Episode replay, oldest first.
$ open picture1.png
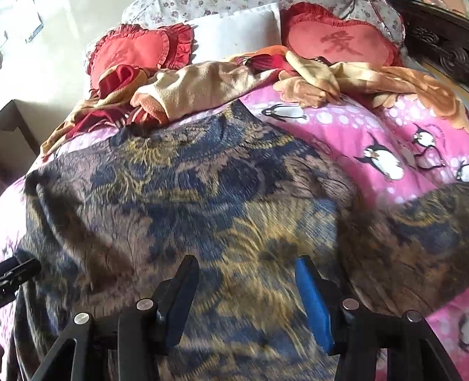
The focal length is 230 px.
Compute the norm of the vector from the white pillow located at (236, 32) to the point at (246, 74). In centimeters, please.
approx 37.1 centimeters
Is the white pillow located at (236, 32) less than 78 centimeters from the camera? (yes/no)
yes
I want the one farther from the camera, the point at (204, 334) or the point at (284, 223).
The point at (284, 223).
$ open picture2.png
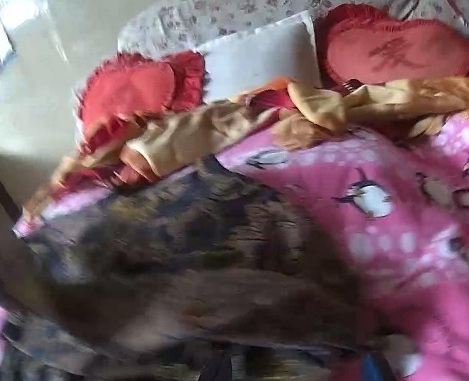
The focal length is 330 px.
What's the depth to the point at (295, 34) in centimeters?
I'd estimate 74.1 centimeters.
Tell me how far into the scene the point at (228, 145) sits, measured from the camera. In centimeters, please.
Close to 42.9 centimeters.
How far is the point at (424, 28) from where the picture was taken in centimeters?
Estimated at 64.6 centimeters.
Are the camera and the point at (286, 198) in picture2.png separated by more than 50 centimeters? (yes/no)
no
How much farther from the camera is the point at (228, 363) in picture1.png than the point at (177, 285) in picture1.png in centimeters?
Around 3.6 centimeters deeper.
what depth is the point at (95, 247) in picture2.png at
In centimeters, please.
33.4 centimeters, roughly.
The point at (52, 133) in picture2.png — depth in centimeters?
Estimated at 140.4 centimeters.
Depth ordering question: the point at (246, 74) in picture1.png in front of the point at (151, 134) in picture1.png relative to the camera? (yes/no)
no
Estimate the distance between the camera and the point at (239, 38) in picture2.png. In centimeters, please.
Around 78.4 centimeters.
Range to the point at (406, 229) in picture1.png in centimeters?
Close to 13.1 centimeters.
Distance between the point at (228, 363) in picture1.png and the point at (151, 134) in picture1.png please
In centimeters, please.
That's roughly 25.2 centimeters.
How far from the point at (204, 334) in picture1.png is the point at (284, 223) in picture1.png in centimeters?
That's roughly 9.6 centimeters.
